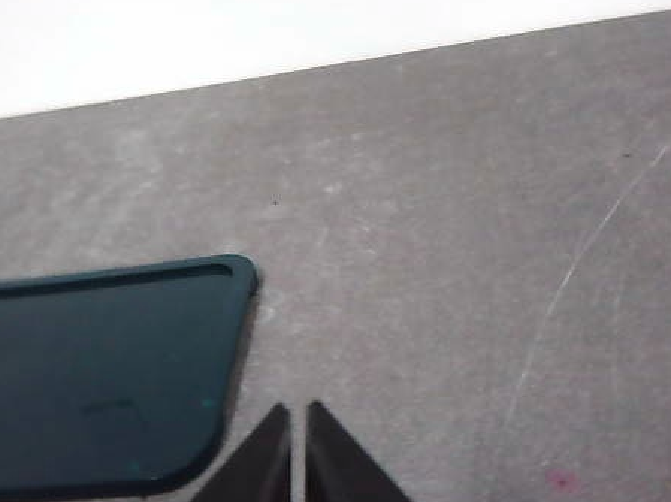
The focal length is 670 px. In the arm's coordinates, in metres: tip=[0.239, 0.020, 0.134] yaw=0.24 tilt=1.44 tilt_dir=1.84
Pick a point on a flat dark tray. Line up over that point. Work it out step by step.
Flat dark tray: at (30, 378)
Where the gripper would land: below the image
Error right in the image ≈ -0.164 m
Error up in the image ≈ 0.181 m
Image right, in the arm's axes = (cos(yaw), sin(yaw)) = (cos(0.24), sin(0.24)) = (0.971, 0.238)
Image up, in the arm's axes = (-sin(yaw), cos(yaw)) = (-0.238, 0.971)
Move = error right · image right + error up · image up = -0.164 · (0.971, 0.238) + 0.181 · (-0.238, 0.971) = (-0.202, 0.137) m
New position = tip + move = (0.239, 0.020) + (-0.202, 0.137) = (0.037, 0.157) m
Length of the move = √((-0.202)² + 0.137²) = 0.244 m
Lined up already (within 0.02 m)? 0.244 ≥ 0.02, so no
